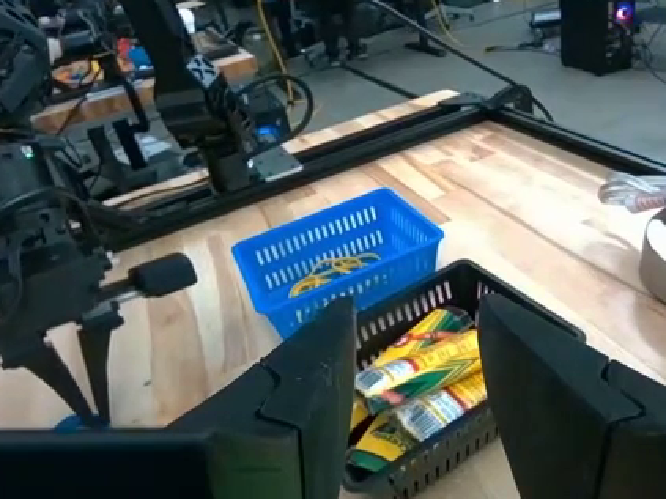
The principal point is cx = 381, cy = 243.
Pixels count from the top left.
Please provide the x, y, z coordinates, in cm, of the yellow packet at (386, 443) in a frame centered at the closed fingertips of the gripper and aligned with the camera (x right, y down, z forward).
(-0.5, 9.8, 18.2)
